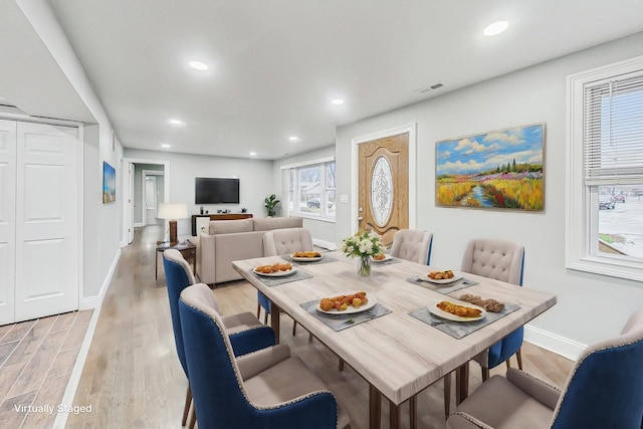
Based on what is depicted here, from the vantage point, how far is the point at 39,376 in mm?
2018

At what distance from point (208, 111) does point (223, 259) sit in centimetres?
205

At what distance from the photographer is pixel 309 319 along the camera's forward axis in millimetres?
1192

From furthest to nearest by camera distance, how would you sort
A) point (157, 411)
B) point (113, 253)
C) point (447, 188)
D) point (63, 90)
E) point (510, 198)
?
point (113, 253), point (447, 188), point (510, 198), point (63, 90), point (157, 411)

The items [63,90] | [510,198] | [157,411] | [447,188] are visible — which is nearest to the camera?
[157,411]

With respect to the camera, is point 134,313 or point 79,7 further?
point 134,313

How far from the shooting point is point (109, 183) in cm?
382

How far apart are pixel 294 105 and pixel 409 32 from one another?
1.92 m

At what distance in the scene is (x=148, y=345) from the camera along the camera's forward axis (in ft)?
8.02

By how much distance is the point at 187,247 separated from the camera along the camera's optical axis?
4172mm

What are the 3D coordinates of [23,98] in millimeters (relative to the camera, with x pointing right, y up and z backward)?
(-2463, 955, -2371)

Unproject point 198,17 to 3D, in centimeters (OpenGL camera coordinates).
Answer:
(-80, 127, -186)

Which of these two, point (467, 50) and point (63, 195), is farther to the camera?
point (63, 195)

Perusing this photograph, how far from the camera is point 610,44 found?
2.12m

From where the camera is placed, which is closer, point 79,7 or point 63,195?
point 79,7

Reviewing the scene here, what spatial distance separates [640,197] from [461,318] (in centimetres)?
206

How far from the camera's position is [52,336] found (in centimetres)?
258

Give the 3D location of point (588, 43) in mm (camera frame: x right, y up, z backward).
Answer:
(1995, 1277, -2145)

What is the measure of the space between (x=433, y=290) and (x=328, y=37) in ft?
6.13

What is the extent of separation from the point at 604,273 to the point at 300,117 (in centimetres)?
367

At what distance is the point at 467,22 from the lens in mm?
1898

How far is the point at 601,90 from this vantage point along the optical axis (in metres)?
2.17

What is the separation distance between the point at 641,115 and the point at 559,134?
454 millimetres
